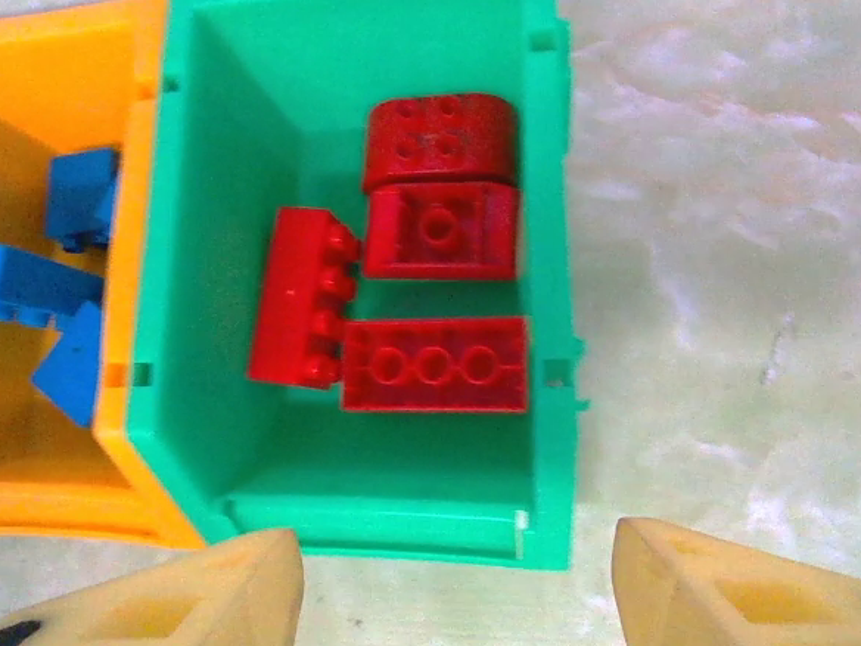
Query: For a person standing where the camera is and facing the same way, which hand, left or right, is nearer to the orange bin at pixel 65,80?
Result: left
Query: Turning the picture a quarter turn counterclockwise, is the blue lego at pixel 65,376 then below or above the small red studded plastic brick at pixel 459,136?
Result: below
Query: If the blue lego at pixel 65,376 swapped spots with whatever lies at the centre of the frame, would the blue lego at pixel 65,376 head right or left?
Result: right
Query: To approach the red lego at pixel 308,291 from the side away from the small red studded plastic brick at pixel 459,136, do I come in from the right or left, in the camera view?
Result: left
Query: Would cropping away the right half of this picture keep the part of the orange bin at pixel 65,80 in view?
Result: yes
